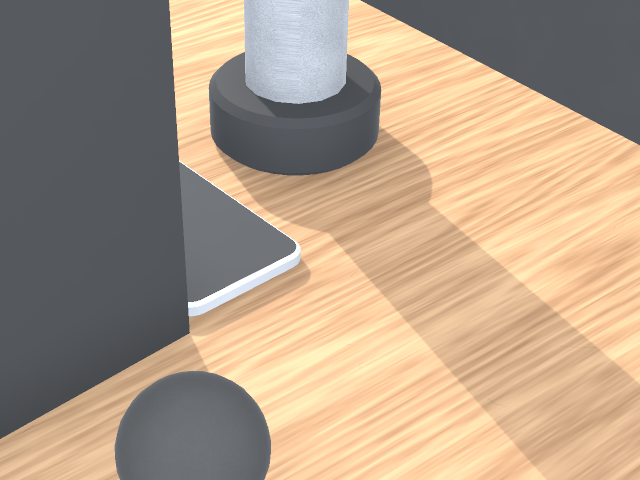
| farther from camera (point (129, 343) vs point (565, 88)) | point (565, 88) |
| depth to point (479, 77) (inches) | 27 |
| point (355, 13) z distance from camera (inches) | 30 |
